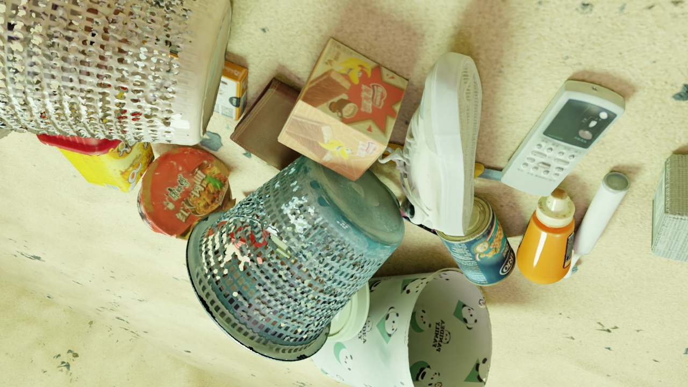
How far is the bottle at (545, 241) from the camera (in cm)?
60.4
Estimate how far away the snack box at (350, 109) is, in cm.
50.6
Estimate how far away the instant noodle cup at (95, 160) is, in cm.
67.7
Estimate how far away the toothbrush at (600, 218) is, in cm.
60.5
